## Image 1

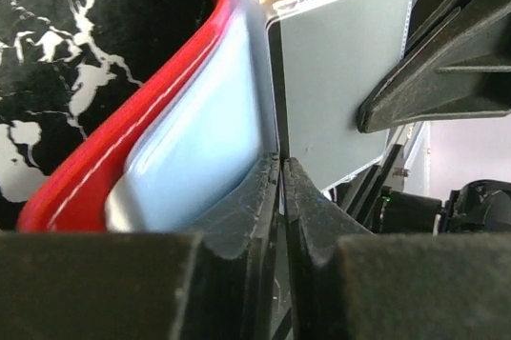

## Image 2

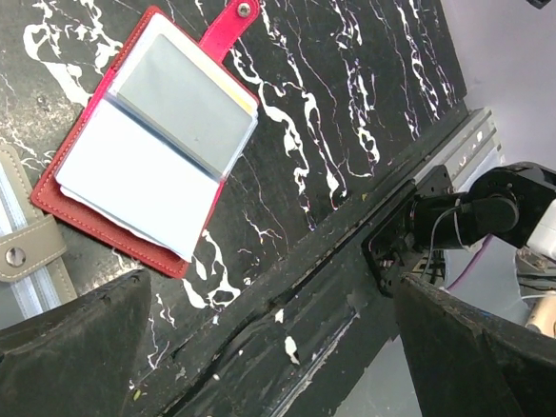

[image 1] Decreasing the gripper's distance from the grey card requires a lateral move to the right.
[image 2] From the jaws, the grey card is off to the left as seen in the photo.
